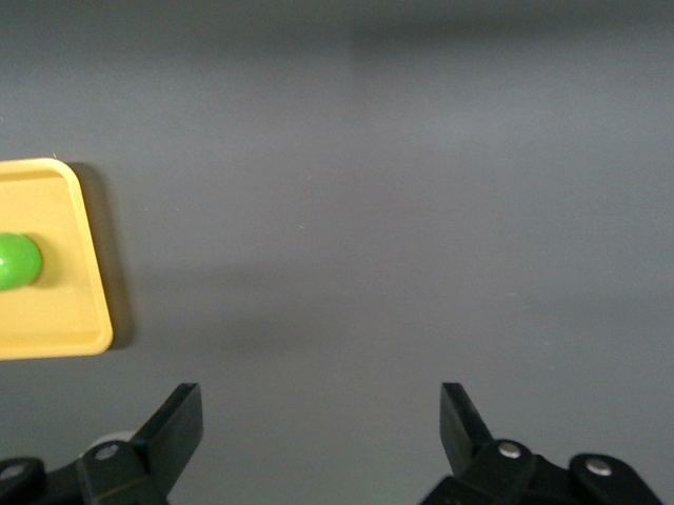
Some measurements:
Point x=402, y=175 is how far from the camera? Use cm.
51.3
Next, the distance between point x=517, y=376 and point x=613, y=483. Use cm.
52.8
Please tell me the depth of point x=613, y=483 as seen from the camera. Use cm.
9.0
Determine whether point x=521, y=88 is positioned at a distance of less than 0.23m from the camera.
no
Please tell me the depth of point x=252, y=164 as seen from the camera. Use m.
0.520
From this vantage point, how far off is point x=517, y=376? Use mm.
568
